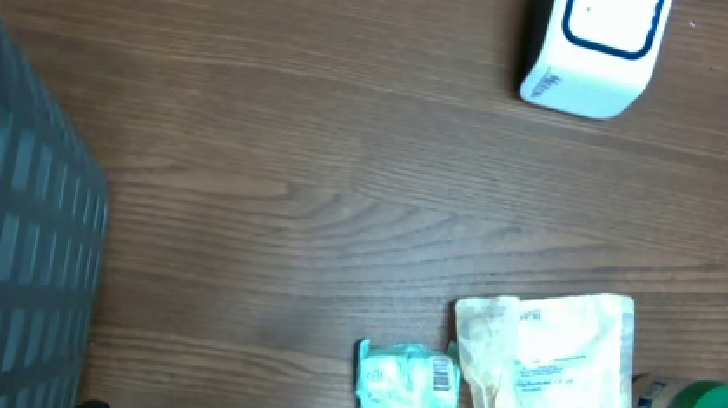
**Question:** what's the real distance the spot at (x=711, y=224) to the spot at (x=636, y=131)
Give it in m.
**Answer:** about 0.104 m

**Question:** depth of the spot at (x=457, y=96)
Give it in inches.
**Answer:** about 18.4 in

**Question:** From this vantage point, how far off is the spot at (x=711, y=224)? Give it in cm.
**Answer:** about 47.0 cm

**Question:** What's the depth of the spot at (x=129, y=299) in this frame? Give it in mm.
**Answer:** about 406 mm

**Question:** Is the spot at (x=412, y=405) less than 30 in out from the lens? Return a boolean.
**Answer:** true

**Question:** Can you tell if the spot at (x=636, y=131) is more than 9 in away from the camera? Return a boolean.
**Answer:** true

